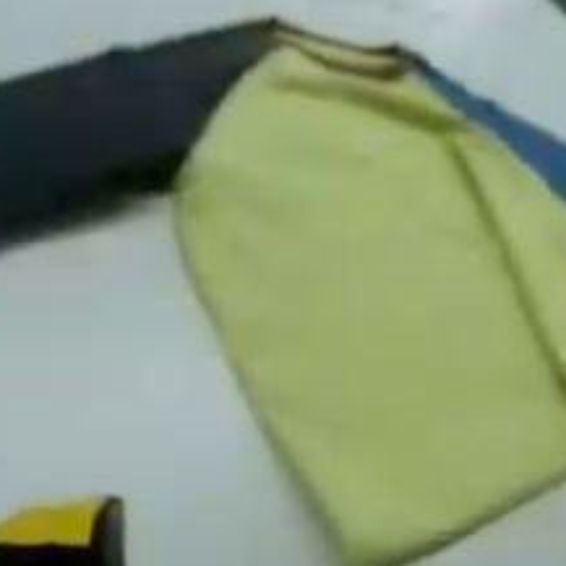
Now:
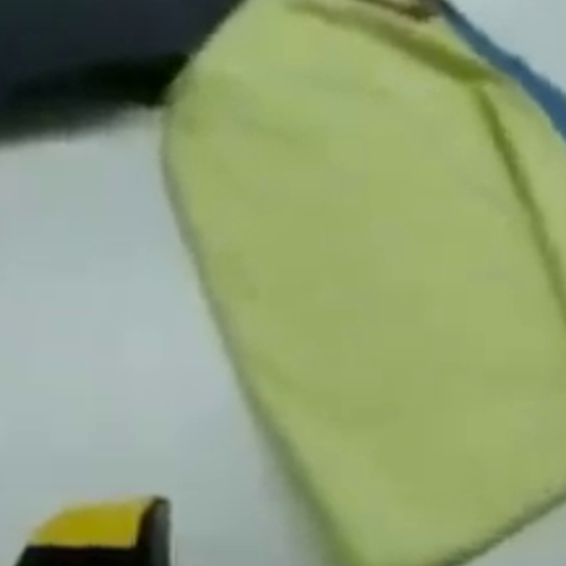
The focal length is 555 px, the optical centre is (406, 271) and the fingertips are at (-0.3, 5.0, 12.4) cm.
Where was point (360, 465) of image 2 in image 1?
[353, 470]
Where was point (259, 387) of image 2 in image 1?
[272, 419]
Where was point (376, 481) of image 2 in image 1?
[367, 481]
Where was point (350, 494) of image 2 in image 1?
[345, 492]
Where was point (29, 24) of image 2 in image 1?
[52, 132]
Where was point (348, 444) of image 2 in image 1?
[341, 455]
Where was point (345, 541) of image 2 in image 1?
[342, 529]
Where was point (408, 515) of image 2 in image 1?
[397, 505]
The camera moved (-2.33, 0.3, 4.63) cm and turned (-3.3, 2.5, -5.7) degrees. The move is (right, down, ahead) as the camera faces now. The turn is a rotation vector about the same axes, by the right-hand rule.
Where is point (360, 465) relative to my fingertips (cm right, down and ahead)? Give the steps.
Match in image 1: (353, 470)
Lens distortion: small
Without the rotation = (353, 470) rotated by (3.3, -2.5, 5.7) degrees = (312, 428)
Disparity in x = 312 - 360 = -48 px
Pixels from centre = 312 - 406 = -94 px
Depth = (focal length * move right - pixels from centre * move ahead) / disparity = (555 * (-2.33) - (-94) * 4.63) / (-48) = (-1293.15 - (-435.22)) / (-48) = -857.93 / (-48) = 17.9 cm
Right of the camera ~ -1.5 cm
Down from the camera ~ 6.5 cm
From the fingertips = (right, down, depth) - fingertips = (-1.5, 6.5, 17.9) - (-0.3, 5.0, 12.4) = (-1.2, 1.5, 5.5) cm
If I closed now, would that point be between the fingertips? no
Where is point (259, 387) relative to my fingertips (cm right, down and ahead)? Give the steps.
Match in image 1: (272, 419)
Lens distortion: too large to triangulate
Estimated depth ~ 17.0 cm
Right of the camera ~ -4.7 cm
Down from the camera ~ 3.7 cm
From the fingertips = (right, down, depth) - fingertips = (-4.7, 3.7, 17.0) - (-0.3, 5.0, 12.4) = (-4.4, -1.3, 4.6) cm
If I closed now, would that point be between the fingertips? no
